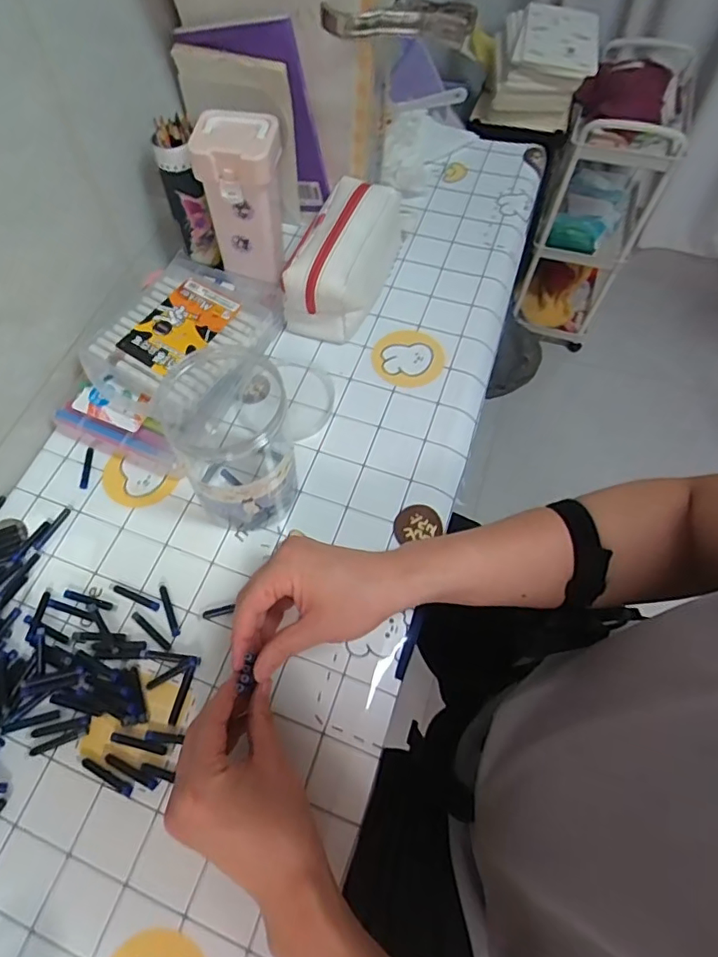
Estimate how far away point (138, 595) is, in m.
0.487
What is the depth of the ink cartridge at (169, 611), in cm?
48.2
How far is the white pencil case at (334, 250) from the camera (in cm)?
62.1
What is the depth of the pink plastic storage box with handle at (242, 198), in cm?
58.8
